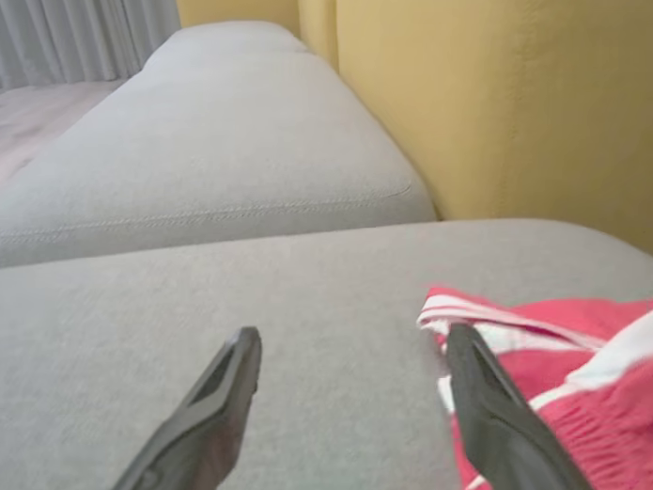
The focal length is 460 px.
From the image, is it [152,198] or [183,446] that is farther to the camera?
[152,198]

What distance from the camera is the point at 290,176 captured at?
55.6 centimetres

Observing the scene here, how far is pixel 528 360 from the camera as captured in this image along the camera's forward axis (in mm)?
172

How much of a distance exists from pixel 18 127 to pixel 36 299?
2.474 m

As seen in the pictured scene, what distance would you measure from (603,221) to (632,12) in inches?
8.22

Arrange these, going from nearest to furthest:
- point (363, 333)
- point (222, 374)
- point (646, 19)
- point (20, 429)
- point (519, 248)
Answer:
point (222, 374), point (20, 429), point (363, 333), point (519, 248), point (646, 19)

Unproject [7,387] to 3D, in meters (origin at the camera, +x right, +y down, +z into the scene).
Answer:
(-0.156, 0.069, 0.223)

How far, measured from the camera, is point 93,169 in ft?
1.916

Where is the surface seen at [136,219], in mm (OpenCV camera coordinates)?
(-205, -26, 516)

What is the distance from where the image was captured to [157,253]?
1.276 ft

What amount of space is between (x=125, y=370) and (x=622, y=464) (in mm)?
215

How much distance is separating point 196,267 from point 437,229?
0.200 meters

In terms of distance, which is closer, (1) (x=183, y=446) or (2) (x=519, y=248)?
(1) (x=183, y=446)

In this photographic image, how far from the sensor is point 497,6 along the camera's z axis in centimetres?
46.5

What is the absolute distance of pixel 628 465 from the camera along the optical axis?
11.9cm

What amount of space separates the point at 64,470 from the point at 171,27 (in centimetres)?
354.4

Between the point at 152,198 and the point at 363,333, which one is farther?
the point at 152,198

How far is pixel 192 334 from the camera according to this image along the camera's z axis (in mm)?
256

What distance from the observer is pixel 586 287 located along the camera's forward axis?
294 millimetres

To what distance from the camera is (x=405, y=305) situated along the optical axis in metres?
0.275

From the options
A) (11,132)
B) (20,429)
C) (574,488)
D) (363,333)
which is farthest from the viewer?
(11,132)

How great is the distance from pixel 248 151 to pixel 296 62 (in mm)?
695

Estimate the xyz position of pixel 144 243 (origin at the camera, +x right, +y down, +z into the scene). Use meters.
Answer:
(-0.197, -0.001, 0.514)
